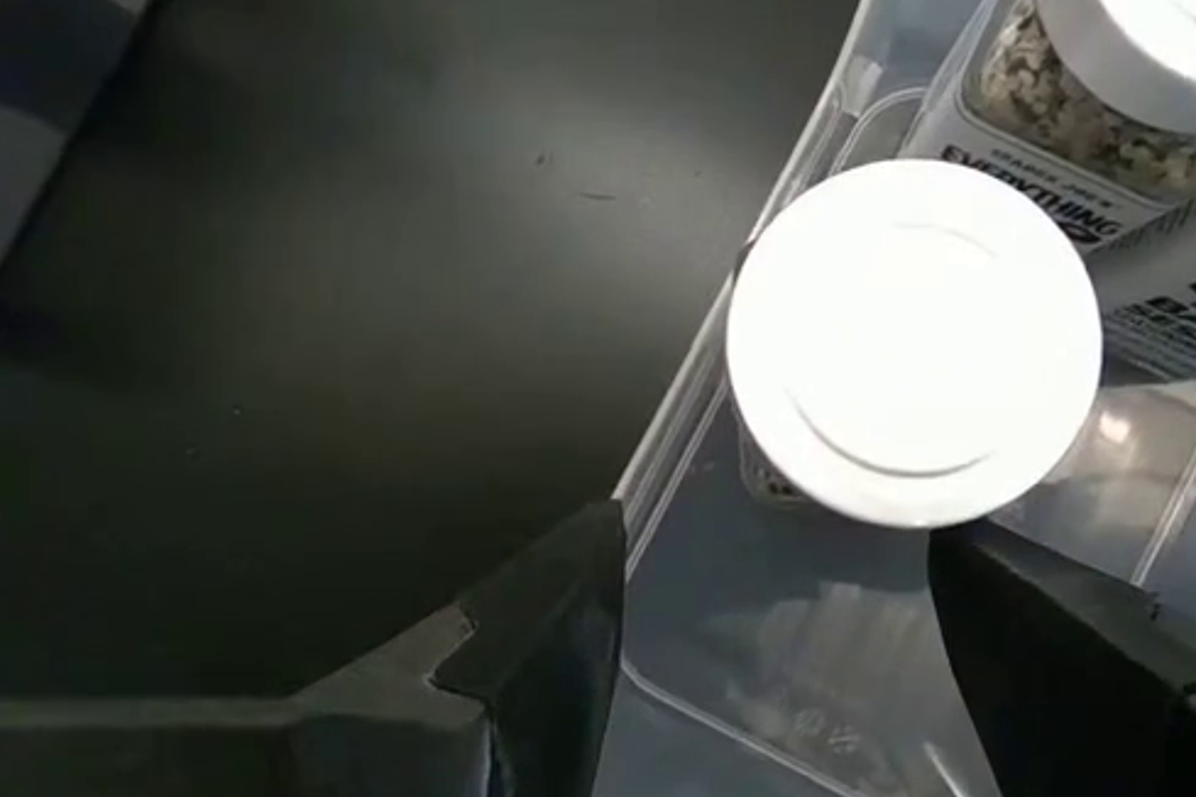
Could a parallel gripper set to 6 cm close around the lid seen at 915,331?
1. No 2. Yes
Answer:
2.
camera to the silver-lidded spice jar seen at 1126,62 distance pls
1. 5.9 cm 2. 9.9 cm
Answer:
2.
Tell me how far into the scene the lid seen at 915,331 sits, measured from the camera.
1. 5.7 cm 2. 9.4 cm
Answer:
2.
